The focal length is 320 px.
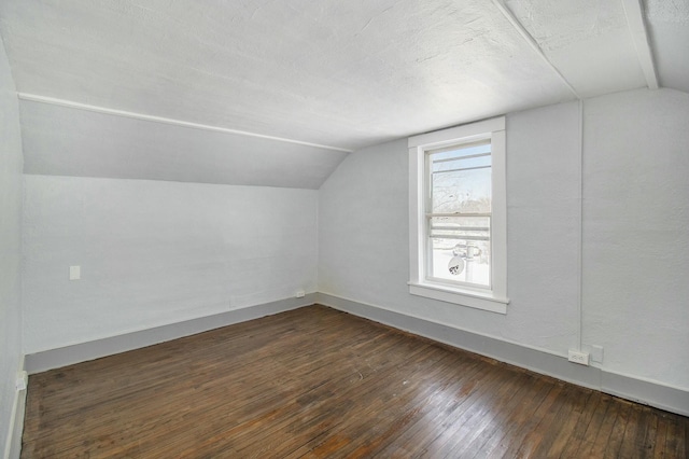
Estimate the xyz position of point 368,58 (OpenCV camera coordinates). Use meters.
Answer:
(0.14, -0.99, 1.89)

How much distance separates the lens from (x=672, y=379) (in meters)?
2.28

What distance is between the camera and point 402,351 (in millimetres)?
3322

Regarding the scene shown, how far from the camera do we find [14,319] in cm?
220

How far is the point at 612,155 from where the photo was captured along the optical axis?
2490 millimetres

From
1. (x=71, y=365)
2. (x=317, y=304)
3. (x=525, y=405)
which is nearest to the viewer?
(x=525, y=405)

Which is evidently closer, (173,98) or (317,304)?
(173,98)

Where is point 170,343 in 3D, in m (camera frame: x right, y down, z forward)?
(-1.93, 1.26, 3.61)

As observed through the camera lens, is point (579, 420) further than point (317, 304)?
No

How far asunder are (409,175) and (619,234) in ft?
6.59

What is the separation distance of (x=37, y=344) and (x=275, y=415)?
2391 mm

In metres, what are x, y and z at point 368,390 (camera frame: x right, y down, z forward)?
(0.19, 1.29, 2.60)

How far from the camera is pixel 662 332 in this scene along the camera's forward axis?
2311 millimetres

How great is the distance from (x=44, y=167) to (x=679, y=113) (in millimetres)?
4994

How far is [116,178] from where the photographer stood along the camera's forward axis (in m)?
3.34

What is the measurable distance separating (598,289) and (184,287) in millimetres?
4098

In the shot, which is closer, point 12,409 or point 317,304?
point 12,409

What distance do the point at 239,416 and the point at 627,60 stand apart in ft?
11.1

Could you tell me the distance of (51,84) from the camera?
2.11 m

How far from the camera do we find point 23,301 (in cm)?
285

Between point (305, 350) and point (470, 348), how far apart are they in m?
1.69

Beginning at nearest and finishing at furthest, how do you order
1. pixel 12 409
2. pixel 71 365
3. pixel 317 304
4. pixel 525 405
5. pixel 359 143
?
1. pixel 12 409
2. pixel 525 405
3. pixel 71 365
4. pixel 359 143
5. pixel 317 304

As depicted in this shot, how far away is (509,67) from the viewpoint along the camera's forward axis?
6.66 ft
